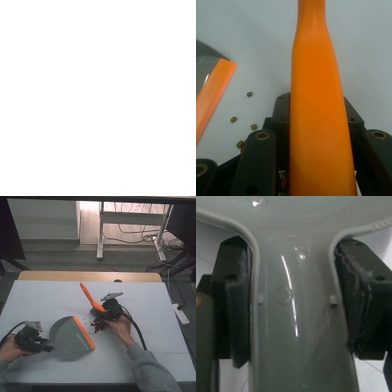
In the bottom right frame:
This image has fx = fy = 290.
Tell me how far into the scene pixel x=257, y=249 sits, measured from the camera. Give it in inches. About 3.8 in.
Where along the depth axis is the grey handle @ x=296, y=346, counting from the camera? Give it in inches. I'd say 3.5 in.
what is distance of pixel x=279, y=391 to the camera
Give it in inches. Somewhere near 3.3 in.
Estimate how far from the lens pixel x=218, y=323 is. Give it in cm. 8.2 cm.
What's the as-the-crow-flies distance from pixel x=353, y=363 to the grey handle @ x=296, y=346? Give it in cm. Just about 1.8 cm.
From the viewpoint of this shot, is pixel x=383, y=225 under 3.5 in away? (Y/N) N
